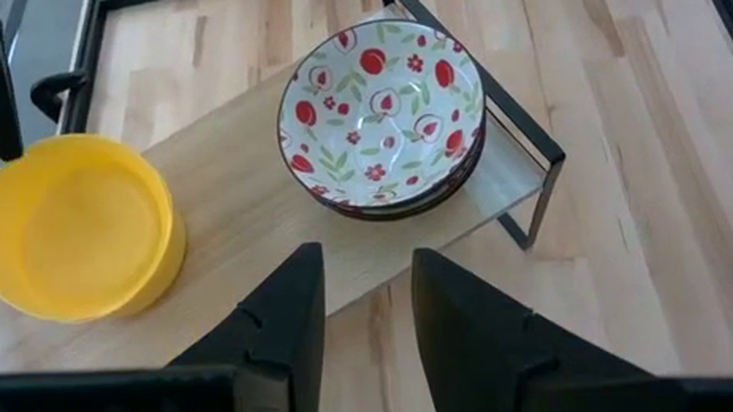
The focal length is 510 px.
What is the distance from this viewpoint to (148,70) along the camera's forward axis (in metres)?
0.636

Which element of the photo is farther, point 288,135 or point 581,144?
point 581,144

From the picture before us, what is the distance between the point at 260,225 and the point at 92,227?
0.418 ft

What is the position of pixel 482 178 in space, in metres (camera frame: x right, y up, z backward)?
(0.078, 0.019, -0.357)

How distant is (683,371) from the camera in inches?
17.35

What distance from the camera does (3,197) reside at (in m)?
0.329

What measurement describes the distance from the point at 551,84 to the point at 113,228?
44.7 centimetres

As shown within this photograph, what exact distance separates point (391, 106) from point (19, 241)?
0.899 feet

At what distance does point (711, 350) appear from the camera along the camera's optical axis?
44.6cm

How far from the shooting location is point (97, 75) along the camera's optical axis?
64.6cm

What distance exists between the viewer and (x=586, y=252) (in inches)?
19.06

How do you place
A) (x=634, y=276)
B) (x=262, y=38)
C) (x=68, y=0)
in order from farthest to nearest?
(x=68, y=0), (x=262, y=38), (x=634, y=276)

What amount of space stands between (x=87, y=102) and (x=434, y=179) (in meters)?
0.526

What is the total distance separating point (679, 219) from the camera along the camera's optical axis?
0.481 m

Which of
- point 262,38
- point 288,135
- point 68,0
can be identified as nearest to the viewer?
point 288,135

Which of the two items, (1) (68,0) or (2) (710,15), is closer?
(2) (710,15)

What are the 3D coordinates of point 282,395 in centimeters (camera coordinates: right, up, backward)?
(-1.0, -2.1, -5.8)

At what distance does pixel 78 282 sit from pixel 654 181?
499 mm

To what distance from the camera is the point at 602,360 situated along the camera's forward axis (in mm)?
66

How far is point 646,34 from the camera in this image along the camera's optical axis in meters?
0.553

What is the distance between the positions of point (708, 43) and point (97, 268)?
0.610 meters

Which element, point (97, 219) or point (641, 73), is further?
point (641, 73)

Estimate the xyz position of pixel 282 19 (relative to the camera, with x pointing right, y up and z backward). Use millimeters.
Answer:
(-108, 237, -636)
